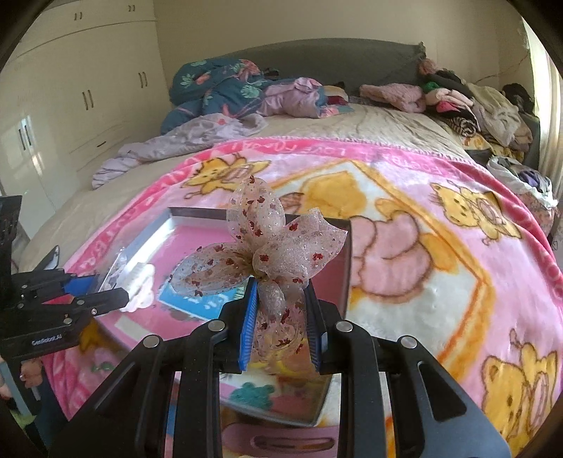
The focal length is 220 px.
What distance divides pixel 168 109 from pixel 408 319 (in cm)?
314.6

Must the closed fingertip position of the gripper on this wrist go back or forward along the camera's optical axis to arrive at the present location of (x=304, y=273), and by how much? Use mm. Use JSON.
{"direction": "back", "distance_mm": 21}

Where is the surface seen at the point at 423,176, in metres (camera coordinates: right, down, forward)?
(0.332, -0.127, 0.410)

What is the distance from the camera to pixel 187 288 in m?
0.12

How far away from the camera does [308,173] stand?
45.0 centimetres

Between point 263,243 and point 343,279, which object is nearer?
point 263,243

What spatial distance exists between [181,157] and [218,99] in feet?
1.67

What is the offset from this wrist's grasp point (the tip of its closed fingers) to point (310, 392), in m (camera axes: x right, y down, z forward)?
(0.025, 0.099, 0.015)

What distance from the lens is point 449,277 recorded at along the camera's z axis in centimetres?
20.6

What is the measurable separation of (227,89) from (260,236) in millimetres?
1251

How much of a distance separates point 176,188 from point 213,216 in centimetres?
24.1

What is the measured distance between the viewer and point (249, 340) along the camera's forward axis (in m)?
0.08

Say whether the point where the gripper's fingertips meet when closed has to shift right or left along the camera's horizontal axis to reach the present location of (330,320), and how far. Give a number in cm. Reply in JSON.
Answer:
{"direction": "right", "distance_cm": 2.0}

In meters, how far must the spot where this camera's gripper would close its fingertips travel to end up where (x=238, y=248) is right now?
0.04

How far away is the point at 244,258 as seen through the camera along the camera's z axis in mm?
128

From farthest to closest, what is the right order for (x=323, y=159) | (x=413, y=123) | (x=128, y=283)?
(x=413, y=123)
(x=323, y=159)
(x=128, y=283)

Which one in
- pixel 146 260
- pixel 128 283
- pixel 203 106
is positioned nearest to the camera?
pixel 128 283

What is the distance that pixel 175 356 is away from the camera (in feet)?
0.21

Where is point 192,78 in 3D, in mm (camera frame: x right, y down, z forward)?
(-553, -966, 1033)

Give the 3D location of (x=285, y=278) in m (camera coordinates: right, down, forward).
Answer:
(0.003, 0.024, 0.108)

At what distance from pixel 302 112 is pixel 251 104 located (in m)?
0.30

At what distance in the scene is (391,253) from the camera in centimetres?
25.7

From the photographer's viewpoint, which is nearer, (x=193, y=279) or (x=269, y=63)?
(x=193, y=279)

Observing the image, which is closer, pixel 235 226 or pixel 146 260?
pixel 235 226

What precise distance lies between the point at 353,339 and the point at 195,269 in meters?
0.10

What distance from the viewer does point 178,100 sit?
1.08 metres

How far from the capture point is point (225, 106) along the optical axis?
1.04 metres
